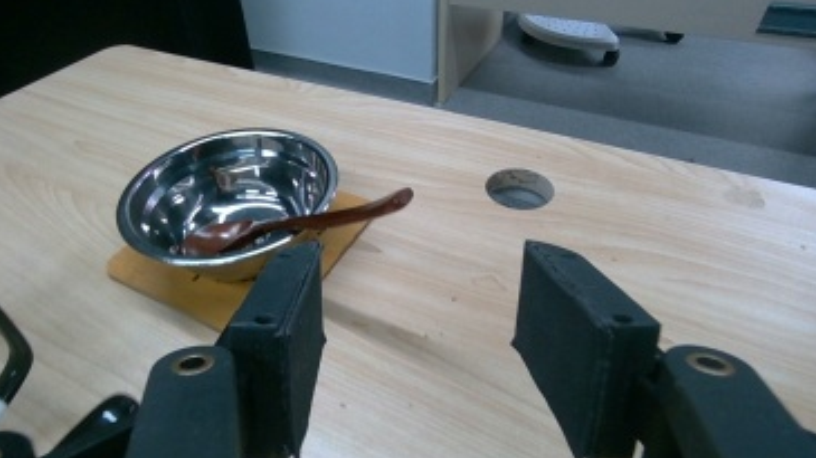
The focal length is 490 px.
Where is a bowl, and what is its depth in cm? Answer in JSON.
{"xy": [249, 175], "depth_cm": 35.0}
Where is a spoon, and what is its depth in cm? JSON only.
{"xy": [229, 235], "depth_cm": 32.1}
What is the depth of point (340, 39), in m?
1.673
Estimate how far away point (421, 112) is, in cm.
45.0
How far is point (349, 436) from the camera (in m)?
0.235
